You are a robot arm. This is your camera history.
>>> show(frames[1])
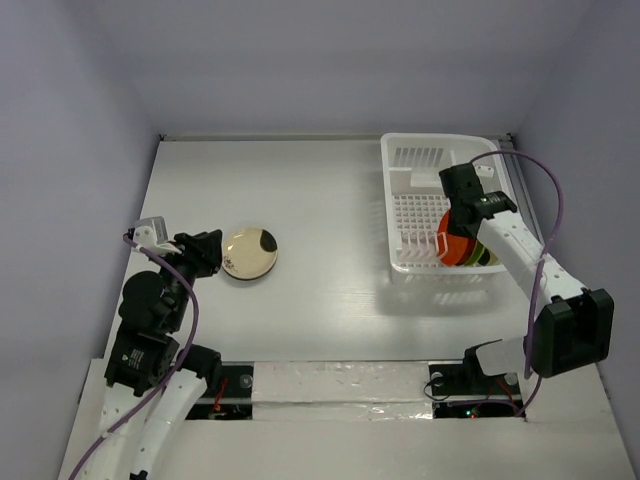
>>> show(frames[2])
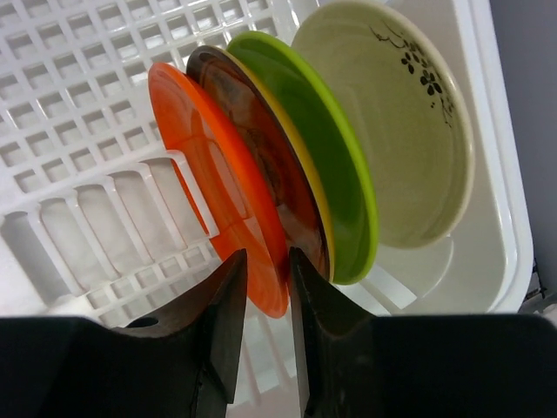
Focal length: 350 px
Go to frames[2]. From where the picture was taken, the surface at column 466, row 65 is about 14.7 cm away.
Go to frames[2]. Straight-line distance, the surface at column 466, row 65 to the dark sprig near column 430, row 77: 1.5 cm.
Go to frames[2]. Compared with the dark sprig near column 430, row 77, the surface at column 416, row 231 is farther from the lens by 3.6 cm.
